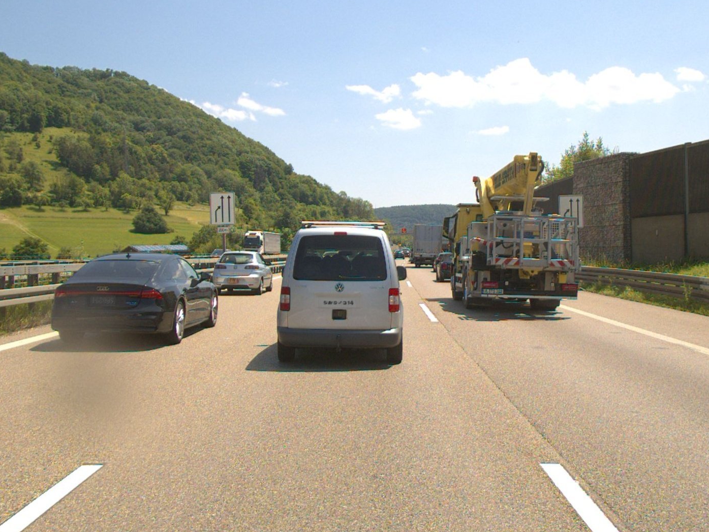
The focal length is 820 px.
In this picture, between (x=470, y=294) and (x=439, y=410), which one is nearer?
(x=439, y=410)

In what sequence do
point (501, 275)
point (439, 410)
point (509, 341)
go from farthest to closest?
point (501, 275)
point (509, 341)
point (439, 410)

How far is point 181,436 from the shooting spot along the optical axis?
6.93 m

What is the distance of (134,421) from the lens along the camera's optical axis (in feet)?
24.6

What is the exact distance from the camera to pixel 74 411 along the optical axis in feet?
26.3

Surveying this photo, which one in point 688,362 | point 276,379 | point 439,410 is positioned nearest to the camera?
point 439,410

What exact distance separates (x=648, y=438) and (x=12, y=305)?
12.6m

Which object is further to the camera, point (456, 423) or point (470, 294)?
point (470, 294)

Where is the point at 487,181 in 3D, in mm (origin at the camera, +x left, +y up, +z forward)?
(-4114, 2482, 25278)

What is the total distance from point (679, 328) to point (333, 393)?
33.5 feet

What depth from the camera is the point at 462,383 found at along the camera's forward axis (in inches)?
378

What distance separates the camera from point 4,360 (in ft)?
38.2

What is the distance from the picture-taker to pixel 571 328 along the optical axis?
1637 cm

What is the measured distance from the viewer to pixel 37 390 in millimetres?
9170

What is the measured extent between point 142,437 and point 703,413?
5161 millimetres

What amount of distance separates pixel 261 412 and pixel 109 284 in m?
5.23

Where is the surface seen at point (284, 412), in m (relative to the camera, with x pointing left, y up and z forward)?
(0.66, -1.32, 7.85)

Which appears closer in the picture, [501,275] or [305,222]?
[305,222]

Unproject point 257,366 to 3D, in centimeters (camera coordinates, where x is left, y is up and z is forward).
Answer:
(127, -127, 1094)

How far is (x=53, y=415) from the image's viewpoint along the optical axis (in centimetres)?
778

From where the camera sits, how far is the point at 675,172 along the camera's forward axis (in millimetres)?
34995

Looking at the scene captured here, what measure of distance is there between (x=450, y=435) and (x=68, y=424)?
11.0ft

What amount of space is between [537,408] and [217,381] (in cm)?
381
